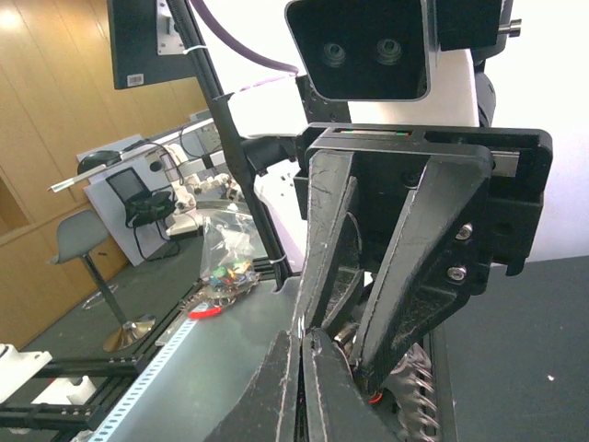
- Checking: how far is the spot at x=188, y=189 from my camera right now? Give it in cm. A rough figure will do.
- 135 centimetres.
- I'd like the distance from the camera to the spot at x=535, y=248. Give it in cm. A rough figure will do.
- 66 centimetres.
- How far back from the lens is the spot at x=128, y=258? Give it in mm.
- 3704 millimetres.
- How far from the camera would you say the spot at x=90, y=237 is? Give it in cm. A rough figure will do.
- 239 centimetres.
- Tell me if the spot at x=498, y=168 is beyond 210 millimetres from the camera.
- No.
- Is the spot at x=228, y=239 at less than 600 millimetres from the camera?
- No.
